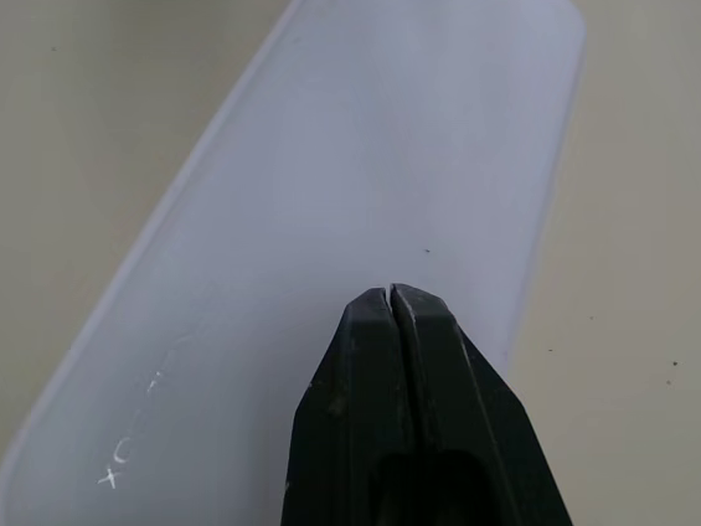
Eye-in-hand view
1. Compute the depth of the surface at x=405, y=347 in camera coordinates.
The z-distance from the camera to the surface at x=405, y=347 is 7.4 centimeters.
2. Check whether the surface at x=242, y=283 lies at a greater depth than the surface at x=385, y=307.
Yes
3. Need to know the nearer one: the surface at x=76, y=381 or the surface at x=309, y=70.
Of the surface at x=76, y=381 and the surface at x=309, y=70, the one in front from the camera's view is the surface at x=76, y=381.
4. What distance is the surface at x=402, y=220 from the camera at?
From the viewpoint of this photo, the surface at x=402, y=220 is 13.6 centimeters away.
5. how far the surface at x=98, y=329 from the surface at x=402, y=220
As the crow flies, the surface at x=98, y=329 to the surface at x=402, y=220 is 8.0 centimeters.
